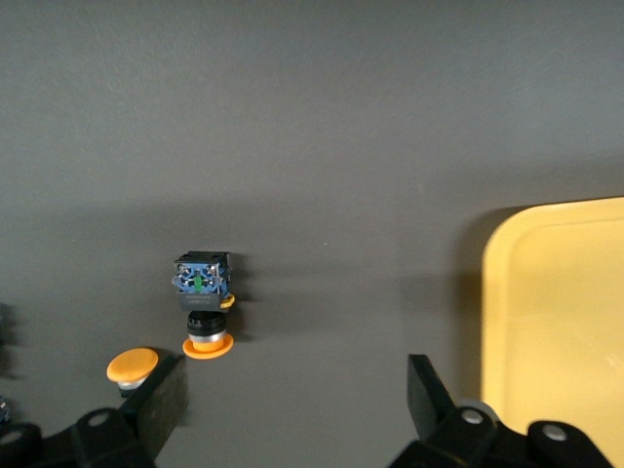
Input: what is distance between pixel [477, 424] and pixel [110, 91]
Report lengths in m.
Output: 0.30 metres
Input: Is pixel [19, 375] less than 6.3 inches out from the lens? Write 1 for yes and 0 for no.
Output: 0
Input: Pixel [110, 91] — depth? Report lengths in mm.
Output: 271 millimetres
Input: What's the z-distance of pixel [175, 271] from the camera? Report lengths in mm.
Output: 280 millimetres
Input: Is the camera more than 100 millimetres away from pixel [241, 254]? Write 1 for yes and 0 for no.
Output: 1
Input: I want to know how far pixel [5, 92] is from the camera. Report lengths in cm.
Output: 28 centimetres
